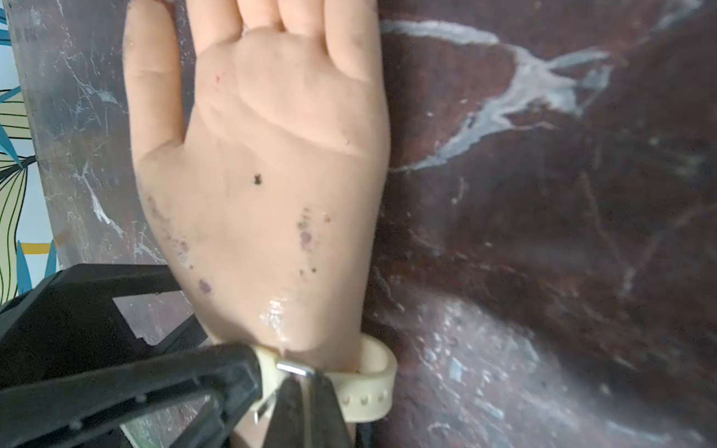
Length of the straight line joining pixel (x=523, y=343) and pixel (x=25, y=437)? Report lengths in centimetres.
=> 12.4 centimetres
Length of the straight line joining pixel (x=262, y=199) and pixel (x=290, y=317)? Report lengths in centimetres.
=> 3.1 centimetres
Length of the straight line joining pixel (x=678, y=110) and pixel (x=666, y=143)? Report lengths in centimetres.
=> 0.6 centimetres
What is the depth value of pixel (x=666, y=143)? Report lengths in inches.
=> 3.1 inches
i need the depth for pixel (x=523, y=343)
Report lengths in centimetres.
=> 10.7 centimetres
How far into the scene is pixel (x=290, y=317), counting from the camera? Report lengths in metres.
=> 0.105 metres
